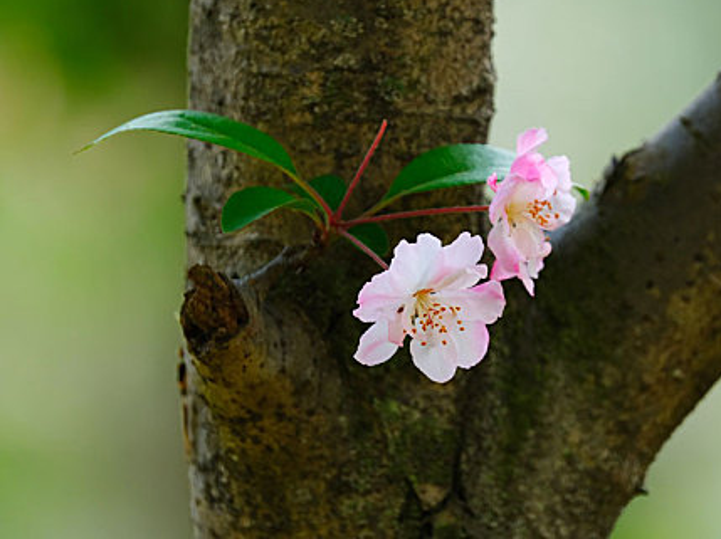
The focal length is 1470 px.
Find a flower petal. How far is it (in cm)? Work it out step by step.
Position in the image: (474, 304)
Edges: (439, 301), (505, 298)
Size in the image = sqrt((505 - 439)^2 + (301 - 298)^2) = 66 px
Actual size ≈ 1.6 cm
Depth = focal length * actual size / size in the image = 1470 * 1.6 / 66 = 35.6 cm
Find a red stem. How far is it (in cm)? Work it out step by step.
Position in the image: (415, 214)
Edges: (340, 224), (489, 207)
Size in the image = sqrt((489 - 340)^2 + (224 - 207)^2) = 150 px
Actual size ≈ 3.9 cm
Depth = focal length * actual size / size in the image = 1470 * 3.9 / 150 = 38.2 cm
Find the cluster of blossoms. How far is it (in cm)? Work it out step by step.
Position in the image: (454, 271)
Edges: (373, 365), (568, 163)
Size in the image = sqrt((568 - 373)^2 + (365 - 163)^2) = 281 px
Actual size ≈ 6.8 cm
Depth = focal length * actual size / size in the image = 1470 * 6.8 / 281 = 35.6 cm
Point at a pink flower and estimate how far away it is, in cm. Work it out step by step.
Position in the image: (528, 210)
Edges: (513, 276), (545, 131)
Size in the image = sqrt((545 - 513)^2 + (276 - 131)^2) = 148 px
Actual size ≈ 3.7 cm
Depth = focal length * actual size / size in the image = 1470 * 3.7 / 148 = 36.8 cm
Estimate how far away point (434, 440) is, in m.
0.458
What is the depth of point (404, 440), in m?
0.454
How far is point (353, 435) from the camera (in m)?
0.446
